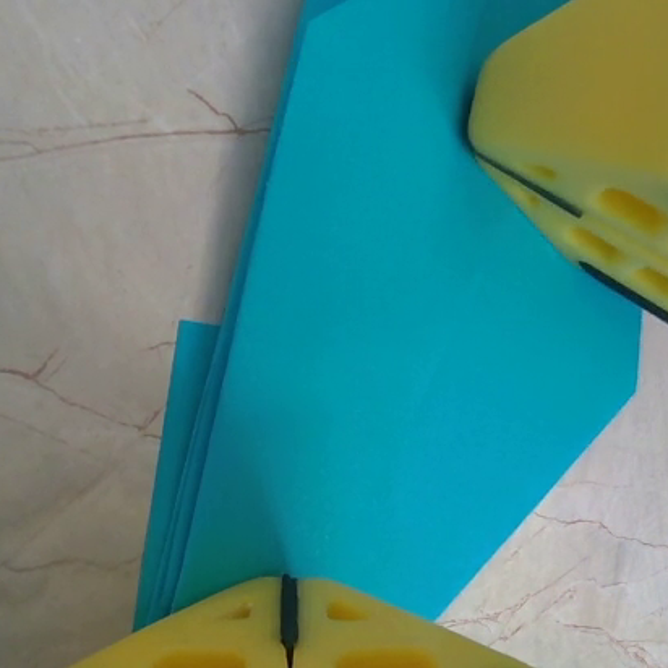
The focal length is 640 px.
**Question:** Along the gripper's forward direction, how far do the fingertips have left to the blue paper @ (x=417, y=365)? Tell me briefly.
**Answer:** 1.0in or so.

**Question:** The blue paper @ (x=417, y=365) sits on which side of the fingers, left or right? Tell me briefly.
**Answer:** That's right.

**Question:** in my own camera frame should I move up or down so I'm pointing straight at the blue paper @ (x=417, y=365)
Tell me briefly.
**Answer:** Go up to aim at the blue paper @ (x=417, y=365).

